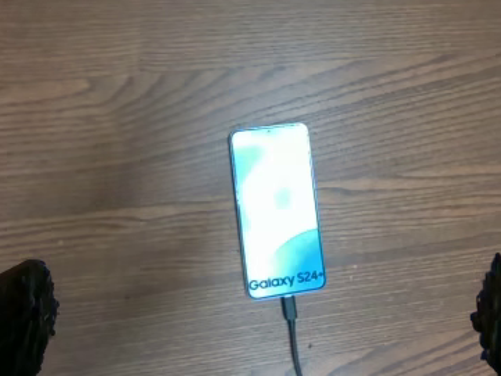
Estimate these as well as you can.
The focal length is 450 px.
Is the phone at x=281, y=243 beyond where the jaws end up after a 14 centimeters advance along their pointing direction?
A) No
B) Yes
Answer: B) Yes
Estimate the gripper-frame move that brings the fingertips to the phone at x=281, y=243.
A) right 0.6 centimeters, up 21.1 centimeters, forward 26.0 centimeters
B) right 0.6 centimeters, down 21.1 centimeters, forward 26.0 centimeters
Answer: B) right 0.6 centimeters, down 21.1 centimeters, forward 26.0 centimeters
